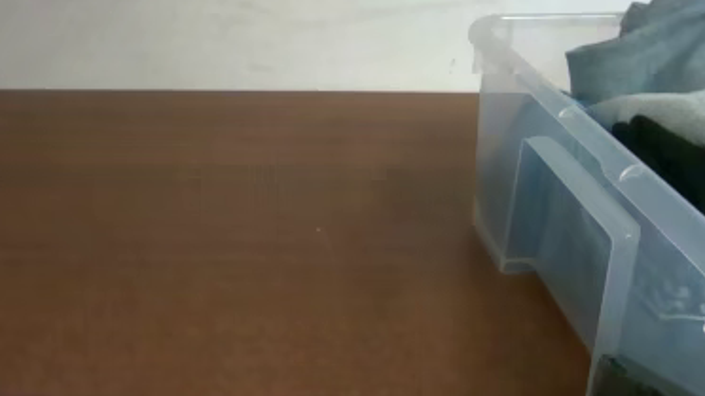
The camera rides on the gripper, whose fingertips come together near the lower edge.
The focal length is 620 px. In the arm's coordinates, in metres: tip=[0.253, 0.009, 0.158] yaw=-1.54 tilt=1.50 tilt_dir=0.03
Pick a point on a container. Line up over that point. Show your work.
Container: at (669, 302)
Going straight down, the gripper lands: below the picture
Error right in the picture ~ 0.146 m
Error up in the picture ~ 0.117 m
Picture right, in the arm's axes = (cos(yaw), sin(yaw)) = (cos(-1.54), sin(-1.54)) = (0.031, -1.000)
Picture up, in the arm's axes = (-sin(yaw), cos(yaw)) = (1.000, 0.031)
Move = error right * picture right + error up * picture up = 0.146 * (0.031, -1.000) + 0.117 * (1.000, 0.031) = (0.122, -0.142) m
New position = tip + move = (0.253, 0.009) + (0.122, -0.142) = (0.375, -0.133) m
Length of the move = sqrt(0.122**2 + (-0.142)**2) = 0.187 m
Lined up before moving (within 0.02 m)? 0.187 >= 0.02, so no
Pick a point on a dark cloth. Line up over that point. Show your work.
Dark cloth: at (700, 173)
Going straight down, the gripper lands: below the picture
Error right in the picture ~ 0.184 m
Error up in the picture ~ 0.177 m
Picture right, in the arm's axes = (cos(yaw), sin(yaw)) = (cos(-1.54), sin(-1.54)) = (0.031, -1.000)
Picture up, in the arm's axes = (-sin(yaw), cos(yaw)) = (1.000, 0.031)
Move = error right * picture right + error up * picture up = 0.184 * (0.031, -1.000) + 0.177 * (1.000, 0.031) = (0.183, -0.179) m
New position = tip + move = (0.253, 0.009) + (0.183, -0.179) = (0.436, -0.170) m
Length of the move = sqrt(0.183**2 + (-0.179)**2) = 0.256 m
Lined up before moving (within 0.02 m)? 0.256 >= 0.02, so no
